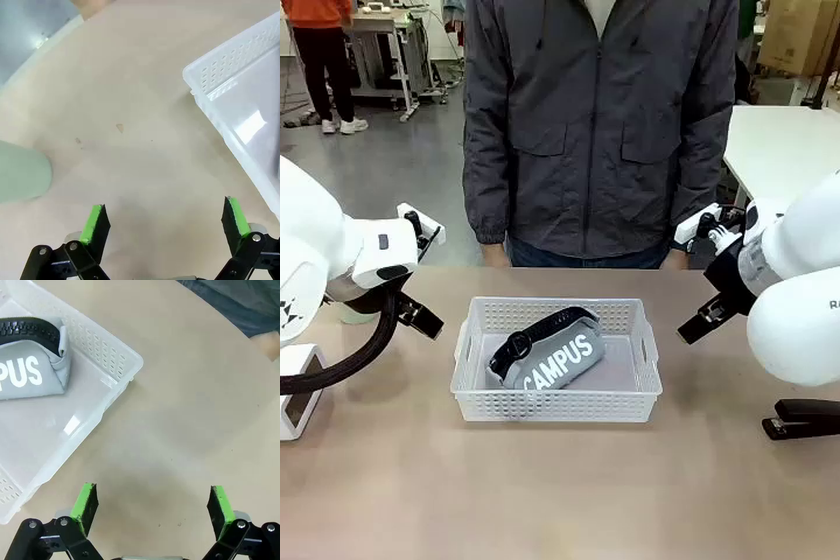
Query: Out of the pale green plastic cup located at (x=2, y=174) and the surface at (x=227, y=258), which is closer in? Answer in a sentence.
Result: Pretty sure it's the pale green plastic cup located at (x=2, y=174).
Query: Which is the more faraway one, the surface at (x=145, y=13) or the surface at (x=225, y=239)? Answer in a sentence.
Result: The surface at (x=145, y=13) is deeper.
Query: Quick check: how far is the surface at (x=145, y=13) from the surface at (x=105, y=87) (centimetres)? No need to be exact. Tell me briefly.
Result: Roughly 13 centimeters in a straight line.
Query: how far apart the surface at (x=166, y=184) and the pale green plastic cup located at (x=2, y=174)
In centimetres, please. No need to be exact. Tell me briefly.
Result: Close to 18 centimeters.
Query: Looking at this photo, what's the depth of the surface at (x=196, y=166) (centimetres)? No need to be exact. Tell me briefly.
Result: 24 centimeters, roughly.
Query: How far off is the surface at (x=227, y=258) from the surface at (x=225, y=239) (centimetres)? No need to be exact. Tell me briefly.
Result: Straight line: 3 centimeters.
Query: Give the 3D distance separating the surface at (x=196, y=166) and the surface at (x=277, y=39). In centimetres, please. No need to be exact. Tell me briefly.
Result: ~20 centimeters
